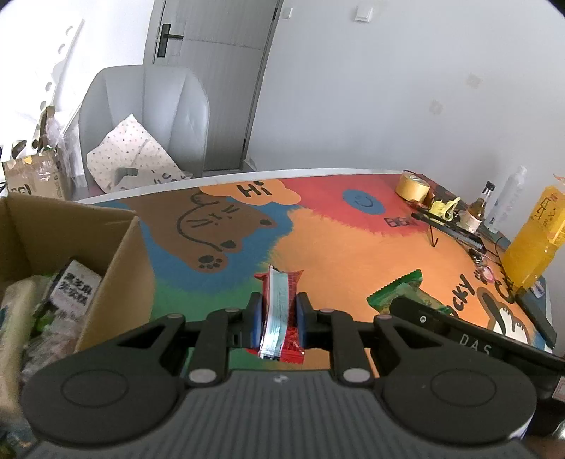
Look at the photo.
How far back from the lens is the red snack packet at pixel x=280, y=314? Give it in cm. 13.3 cm
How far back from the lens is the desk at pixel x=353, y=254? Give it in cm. 35.7 cm
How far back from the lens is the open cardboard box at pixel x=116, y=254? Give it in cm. 13.2 cm
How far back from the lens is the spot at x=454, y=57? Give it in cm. 64.4 cm
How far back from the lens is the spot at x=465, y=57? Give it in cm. 60.7 cm
